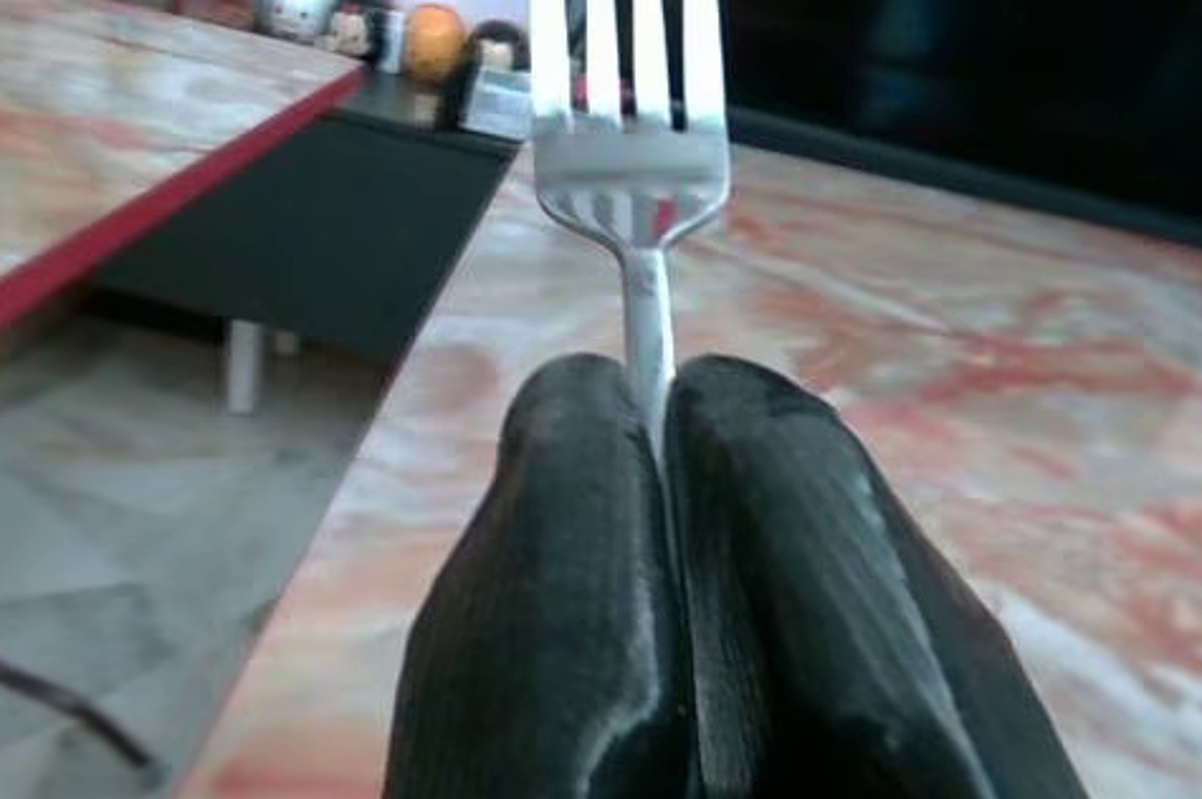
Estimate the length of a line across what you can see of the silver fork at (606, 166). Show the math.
Physical size ≈ 2.3 cm
Edges: (538, 171), (727, 158)
Size in the image = √((727 − 538)² + (171 − 158)²) = 189 px
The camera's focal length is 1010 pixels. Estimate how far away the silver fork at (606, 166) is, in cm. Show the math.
Depth = focal length × physical size ÷ size in the image = 1010 × 2.3 ÷ 189 = 12.3 cm
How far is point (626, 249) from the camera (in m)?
0.119
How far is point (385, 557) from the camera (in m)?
0.260
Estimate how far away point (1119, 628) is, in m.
0.303
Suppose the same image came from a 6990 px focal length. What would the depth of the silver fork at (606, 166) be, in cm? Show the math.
Depth = focal length × physical size ÷ size in the image = 6990 × 2.3 ÷ 189 = 85.1 cm
